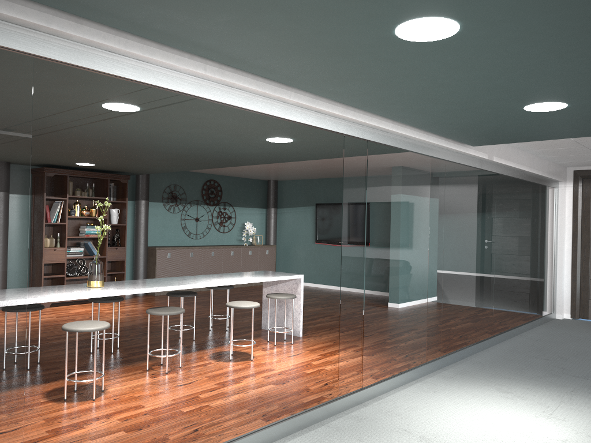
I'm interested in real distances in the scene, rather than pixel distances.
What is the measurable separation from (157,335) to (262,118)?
304 cm

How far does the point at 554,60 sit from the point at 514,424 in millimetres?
2283

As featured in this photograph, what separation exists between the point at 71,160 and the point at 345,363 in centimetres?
492

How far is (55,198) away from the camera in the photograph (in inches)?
287

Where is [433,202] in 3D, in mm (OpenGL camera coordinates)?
(1208, 169, -4474)

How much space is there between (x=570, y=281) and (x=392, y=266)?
472cm

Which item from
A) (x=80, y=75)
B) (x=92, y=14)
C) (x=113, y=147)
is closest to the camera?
(x=92, y=14)

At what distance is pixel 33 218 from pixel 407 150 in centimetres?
577

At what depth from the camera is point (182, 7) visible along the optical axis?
1.85m

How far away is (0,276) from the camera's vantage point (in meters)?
1.88

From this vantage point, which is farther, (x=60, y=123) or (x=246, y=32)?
(x=60, y=123)

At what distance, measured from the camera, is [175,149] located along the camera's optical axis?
5.43 meters

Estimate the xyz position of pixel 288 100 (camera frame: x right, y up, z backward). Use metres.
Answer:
(-0.04, 0.69, -2.94)

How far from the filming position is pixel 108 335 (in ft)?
18.4

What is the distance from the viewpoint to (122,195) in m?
8.21

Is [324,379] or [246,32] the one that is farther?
[324,379]

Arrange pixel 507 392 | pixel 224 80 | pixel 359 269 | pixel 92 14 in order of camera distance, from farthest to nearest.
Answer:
pixel 507 392
pixel 359 269
pixel 224 80
pixel 92 14

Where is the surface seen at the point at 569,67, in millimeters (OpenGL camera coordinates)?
(1295, 729, -2415)

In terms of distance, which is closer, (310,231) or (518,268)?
(518,268)

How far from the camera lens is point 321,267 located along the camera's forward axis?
10398 mm

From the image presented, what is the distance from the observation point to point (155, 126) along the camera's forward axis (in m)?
4.15

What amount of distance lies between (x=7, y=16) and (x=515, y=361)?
4.85 m

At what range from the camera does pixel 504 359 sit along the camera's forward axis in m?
4.97
